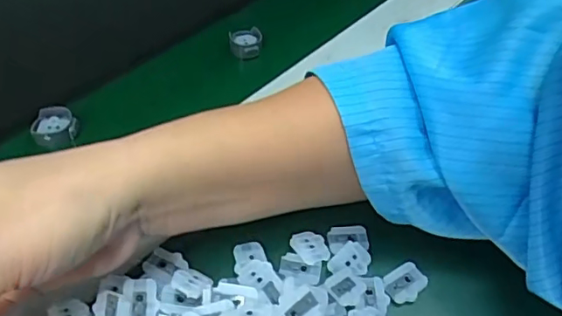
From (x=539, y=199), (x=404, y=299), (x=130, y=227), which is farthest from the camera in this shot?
(x=404, y=299)

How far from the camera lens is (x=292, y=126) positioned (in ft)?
0.845

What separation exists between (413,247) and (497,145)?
7.3 centimetres

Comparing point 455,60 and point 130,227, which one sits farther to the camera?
point 455,60

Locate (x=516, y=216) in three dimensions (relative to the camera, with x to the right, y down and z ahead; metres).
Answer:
(0.115, 0.028, 0.260)

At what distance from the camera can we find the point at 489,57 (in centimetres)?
25.2

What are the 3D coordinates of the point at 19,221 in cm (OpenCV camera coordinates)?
(-9.1, 2.2, 18.5)

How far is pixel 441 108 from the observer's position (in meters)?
0.254

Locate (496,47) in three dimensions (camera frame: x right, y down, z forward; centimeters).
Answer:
(10.2, -5.2, 25.1)

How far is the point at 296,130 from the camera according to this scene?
257 mm

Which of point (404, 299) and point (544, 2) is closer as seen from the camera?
point (544, 2)

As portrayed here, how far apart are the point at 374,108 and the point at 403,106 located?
1.6cm

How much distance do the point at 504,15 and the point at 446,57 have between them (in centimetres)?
3.3

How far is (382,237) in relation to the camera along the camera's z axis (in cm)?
29.3

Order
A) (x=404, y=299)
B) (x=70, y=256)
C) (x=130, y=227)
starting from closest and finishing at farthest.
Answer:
(x=70, y=256) < (x=130, y=227) < (x=404, y=299)

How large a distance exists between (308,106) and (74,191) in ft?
0.390

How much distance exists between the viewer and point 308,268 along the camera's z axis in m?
0.279

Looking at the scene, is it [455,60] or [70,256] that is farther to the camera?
[455,60]

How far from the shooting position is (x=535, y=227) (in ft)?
0.820

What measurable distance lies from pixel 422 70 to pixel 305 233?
0.348 ft

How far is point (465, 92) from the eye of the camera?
25.0 centimetres

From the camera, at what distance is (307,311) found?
0.770ft
